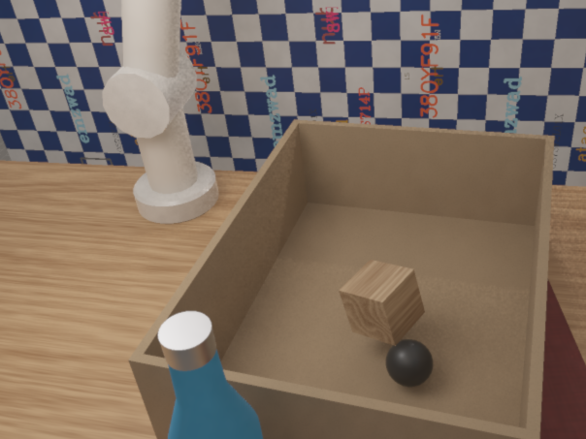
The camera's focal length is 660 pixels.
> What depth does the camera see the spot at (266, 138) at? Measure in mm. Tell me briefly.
Close to 1065 mm.
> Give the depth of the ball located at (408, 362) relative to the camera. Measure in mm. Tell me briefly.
Maybe 583 mm.
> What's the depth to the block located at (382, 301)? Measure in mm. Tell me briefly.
Its depth is about 577 mm.
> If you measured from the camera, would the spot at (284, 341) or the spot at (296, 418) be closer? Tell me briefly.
the spot at (296, 418)
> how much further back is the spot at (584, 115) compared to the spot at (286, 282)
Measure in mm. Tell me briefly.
That's about 167 mm.
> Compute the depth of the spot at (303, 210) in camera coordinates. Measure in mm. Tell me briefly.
Around 857 mm.
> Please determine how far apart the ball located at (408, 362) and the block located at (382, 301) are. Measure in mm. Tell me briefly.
~60 mm
